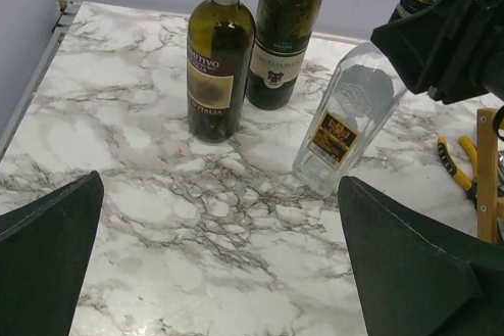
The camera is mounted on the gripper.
Would the label need to be nudged right or left to be horizontally centred in the image?
Answer: Left
If the camera-carrying gripper advances 29 centimeters, do the fingertips stop short of the point even with the label? (yes/no)
Answer: No
